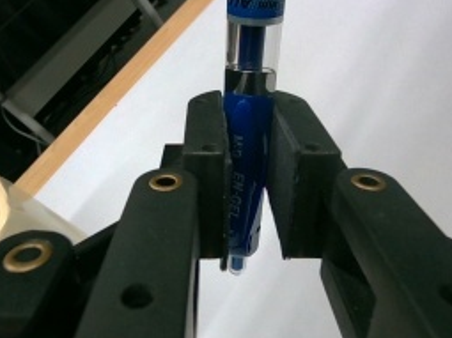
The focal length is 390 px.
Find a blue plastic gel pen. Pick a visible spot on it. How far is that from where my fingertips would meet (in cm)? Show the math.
Where the fingertips would meet: at (250, 148), depth ≈ 11.2 cm
Blue plastic gel pen: at (254, 73), depth ≈ 9.9 cm
Ahead = object depth − fingertip depth = 9.9 − 11.2 = -1.3 cm
Right of the fingertips ≈ 0.0 cm
Down from the fingertips ≈ -2.0 cm
Straight-line distance = √(ahead² + right² + down²) = √((-1.3)² + 0.0² + (-2.0)²) = 2.4 cm
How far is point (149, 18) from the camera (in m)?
1.802
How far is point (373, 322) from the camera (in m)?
0.061
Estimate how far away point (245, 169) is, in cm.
10.6
